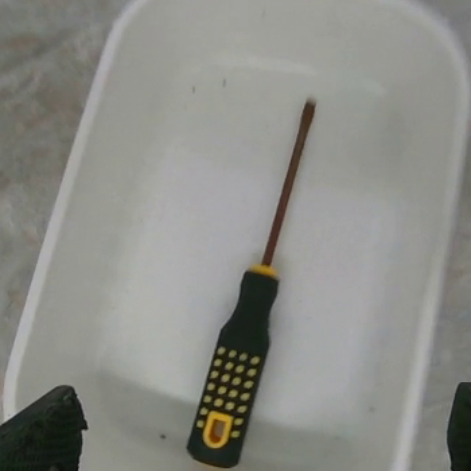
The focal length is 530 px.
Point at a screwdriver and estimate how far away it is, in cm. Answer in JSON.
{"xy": [249, 329], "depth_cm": 24.8}
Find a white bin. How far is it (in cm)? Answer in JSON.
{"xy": [451, 73], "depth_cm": 22.6}
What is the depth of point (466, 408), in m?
0.09
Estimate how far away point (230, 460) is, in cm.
23.3
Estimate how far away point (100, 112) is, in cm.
23.8
